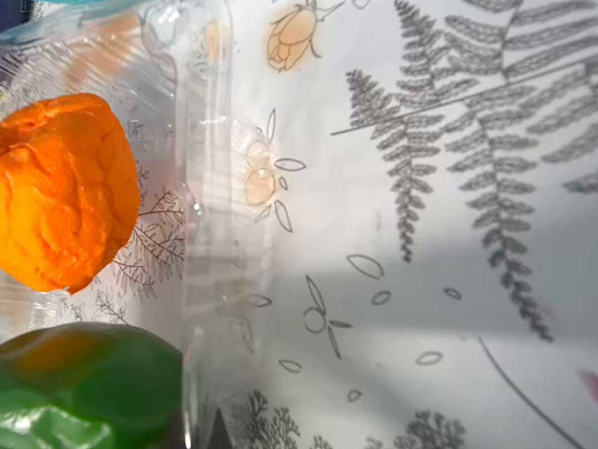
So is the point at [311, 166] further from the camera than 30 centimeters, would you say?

No

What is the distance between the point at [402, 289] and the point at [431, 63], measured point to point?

5.2 centimeters

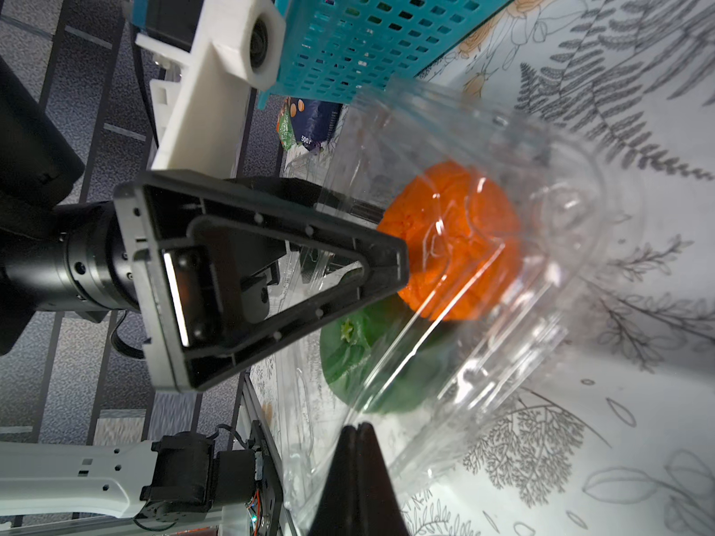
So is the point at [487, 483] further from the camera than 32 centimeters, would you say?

No

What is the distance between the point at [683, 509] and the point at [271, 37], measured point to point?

19.6 centimeters

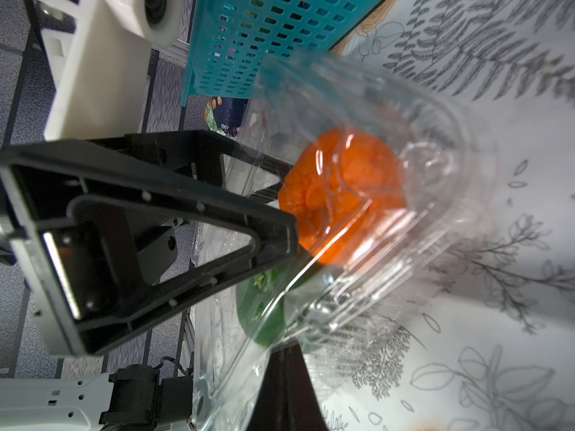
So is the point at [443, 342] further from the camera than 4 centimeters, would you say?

Yes

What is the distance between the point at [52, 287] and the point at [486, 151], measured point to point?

15.9 centimeters

